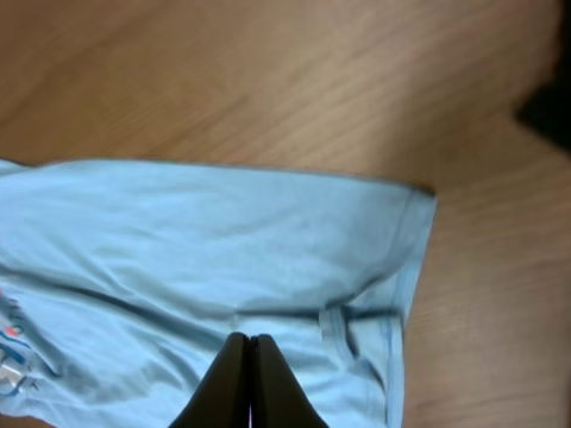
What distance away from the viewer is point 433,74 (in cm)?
25.2

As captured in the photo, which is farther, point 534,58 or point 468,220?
point 468,220

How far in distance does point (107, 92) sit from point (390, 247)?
0.854 feet

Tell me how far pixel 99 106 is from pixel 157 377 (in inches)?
10.89

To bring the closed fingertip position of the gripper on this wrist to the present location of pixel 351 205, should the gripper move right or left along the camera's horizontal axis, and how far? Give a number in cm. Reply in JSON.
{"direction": "right", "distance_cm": 5.7}

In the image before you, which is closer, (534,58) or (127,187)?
(534,58)

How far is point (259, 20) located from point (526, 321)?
281 millimetres

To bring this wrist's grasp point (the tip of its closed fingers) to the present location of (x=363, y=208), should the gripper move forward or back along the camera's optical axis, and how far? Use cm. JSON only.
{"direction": "forward", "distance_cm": 19.5}

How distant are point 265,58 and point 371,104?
0.264ft

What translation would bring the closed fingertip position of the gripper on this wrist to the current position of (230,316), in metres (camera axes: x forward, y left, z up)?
(0.255, 0.041, -0.059)

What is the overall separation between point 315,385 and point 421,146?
0.224 m

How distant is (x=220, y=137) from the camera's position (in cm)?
29.9

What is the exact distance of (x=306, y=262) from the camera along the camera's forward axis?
314 mm

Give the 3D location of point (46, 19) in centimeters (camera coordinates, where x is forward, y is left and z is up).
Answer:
(30.2, 19.9, 16.3)

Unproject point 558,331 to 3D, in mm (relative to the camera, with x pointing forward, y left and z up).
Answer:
(283, -187, -81)

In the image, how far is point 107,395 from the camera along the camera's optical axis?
1.354 ft

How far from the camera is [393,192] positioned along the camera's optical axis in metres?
0.281

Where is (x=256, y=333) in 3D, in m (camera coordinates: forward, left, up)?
(0.345, 0.027, -0.107)

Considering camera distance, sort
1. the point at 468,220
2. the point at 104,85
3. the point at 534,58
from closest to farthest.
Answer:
the point at 534,58 → the point at 468,220 → the point at 104,85

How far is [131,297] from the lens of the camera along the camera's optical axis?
1.218ft

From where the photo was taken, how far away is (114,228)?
351 mm

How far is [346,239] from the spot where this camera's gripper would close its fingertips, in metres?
0.214

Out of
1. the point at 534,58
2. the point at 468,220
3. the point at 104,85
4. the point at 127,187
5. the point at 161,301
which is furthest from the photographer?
the point at 161,301

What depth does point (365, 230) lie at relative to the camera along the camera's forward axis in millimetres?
294

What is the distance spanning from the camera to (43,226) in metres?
0.372

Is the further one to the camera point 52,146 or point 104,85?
point 52,146

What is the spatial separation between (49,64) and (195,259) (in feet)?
0.699
